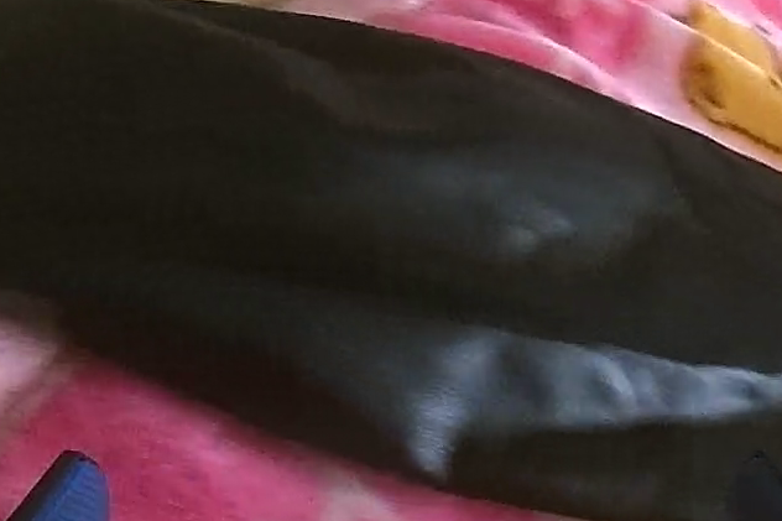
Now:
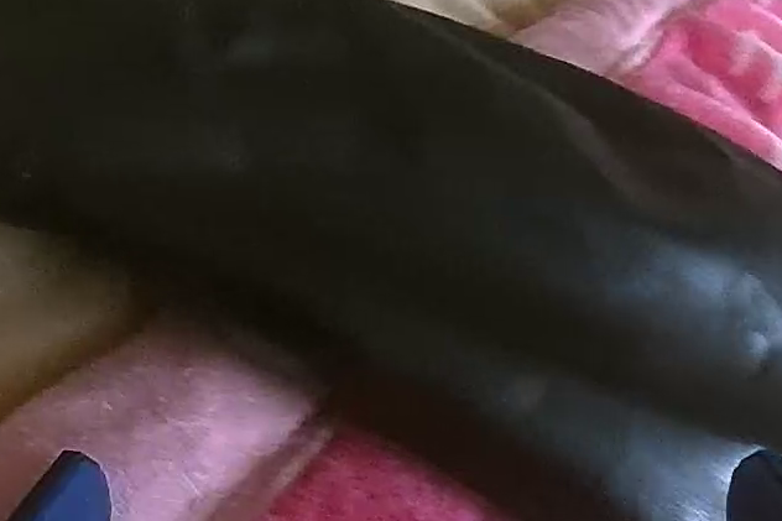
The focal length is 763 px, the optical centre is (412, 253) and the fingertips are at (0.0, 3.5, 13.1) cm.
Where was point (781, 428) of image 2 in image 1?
[554, 316]
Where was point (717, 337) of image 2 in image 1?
[468, 237]
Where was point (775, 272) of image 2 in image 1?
[537, 169]
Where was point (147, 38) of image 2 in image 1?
out of view
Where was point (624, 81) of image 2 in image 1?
[385, 22]
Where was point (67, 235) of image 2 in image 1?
out of view
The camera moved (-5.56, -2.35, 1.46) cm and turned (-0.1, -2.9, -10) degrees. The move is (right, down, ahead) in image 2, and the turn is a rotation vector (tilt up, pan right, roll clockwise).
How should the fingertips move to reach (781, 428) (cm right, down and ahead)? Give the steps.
In image 1: (554, 316)
Lens distortion: too large to triangulate
Depth ≈ 17.7 cm
Right of the camera ≈ 9.5 cm
Down from the camera ≈ 4.5 cm
From the fingertips = (right, down, depth) − fingertips = (9.5, 4.5, 17.7) − (0.0, 3.5, 13.1) = (9.5, 1.0, 4.6) cm
Is that point where the fingertips would close? no
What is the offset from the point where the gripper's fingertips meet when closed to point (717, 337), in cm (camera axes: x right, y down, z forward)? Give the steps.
In image 1: (468, 237)
Lens distortion: too large to triangulate
Depth ≈ 18.1 cm
Right of the camera ≈ 7.7 cm
Down from the camera ≈ 2.1 cm
From the fingertips = (right, down, depth) − fingertips = (7.7, 2.1, 18.1) − (0.0, 3.5, 13.1) = (7.7, -1.4, 5.0) cm
Is that point where the fingertips would close? no
